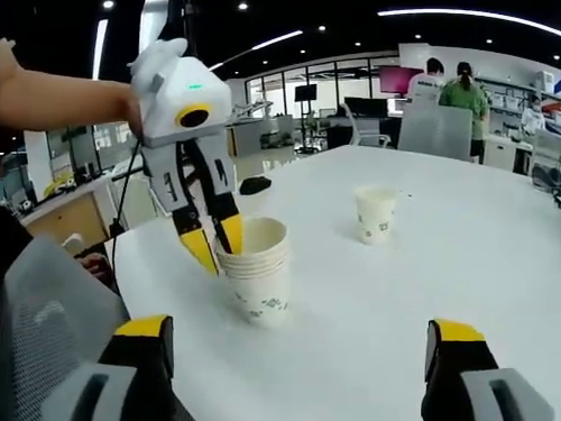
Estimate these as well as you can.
Lengthwise, the single paper cup at (375,212) comes in at around 9 centimetres.
The range from the camera to the single paper cup at (375,212) is 35 centimetres.
